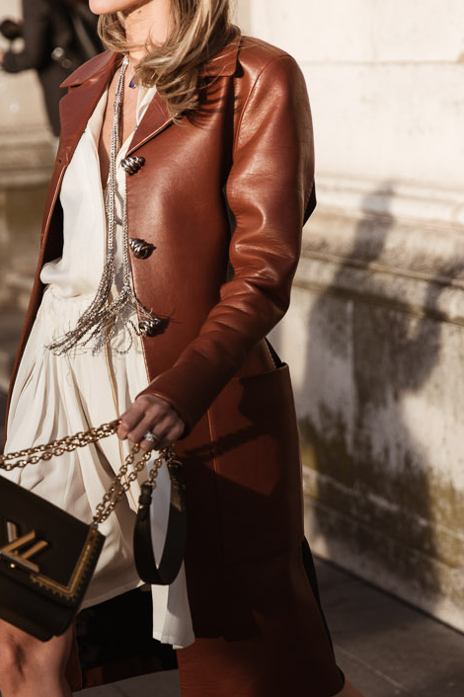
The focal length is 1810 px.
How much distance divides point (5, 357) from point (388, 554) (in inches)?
164

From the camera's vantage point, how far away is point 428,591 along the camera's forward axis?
526 cm

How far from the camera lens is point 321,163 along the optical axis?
6.17 metres

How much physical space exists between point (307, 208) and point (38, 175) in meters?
7.87

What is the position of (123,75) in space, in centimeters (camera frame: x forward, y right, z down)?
(317, -19, -47)

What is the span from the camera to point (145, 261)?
9.91ft

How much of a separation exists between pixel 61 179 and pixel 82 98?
15 centimetres

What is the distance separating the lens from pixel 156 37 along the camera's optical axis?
3106 mm

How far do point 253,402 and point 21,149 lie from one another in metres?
8.10

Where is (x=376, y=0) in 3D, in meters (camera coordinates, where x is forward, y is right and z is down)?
(5.78, 0.45, -1.09)

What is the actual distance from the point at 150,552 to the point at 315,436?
3209mm

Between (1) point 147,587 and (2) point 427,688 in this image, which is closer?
(1) point 147,587

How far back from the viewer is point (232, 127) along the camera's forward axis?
302 cm

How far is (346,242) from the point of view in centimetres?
579

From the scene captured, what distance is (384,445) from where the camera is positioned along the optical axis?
5490mm

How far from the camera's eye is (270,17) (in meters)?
6.47

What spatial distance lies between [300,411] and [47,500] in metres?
3.09

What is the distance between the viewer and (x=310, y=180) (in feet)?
10.1

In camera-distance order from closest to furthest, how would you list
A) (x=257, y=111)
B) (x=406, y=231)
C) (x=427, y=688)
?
(x=257, y=111) → (x=427, y=688) → (x=406, y=231)

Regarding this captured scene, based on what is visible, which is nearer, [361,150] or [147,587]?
[147,587]

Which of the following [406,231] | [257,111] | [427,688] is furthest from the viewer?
[406,231]

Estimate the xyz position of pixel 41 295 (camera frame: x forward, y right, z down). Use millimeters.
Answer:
(3257, -342, -95)
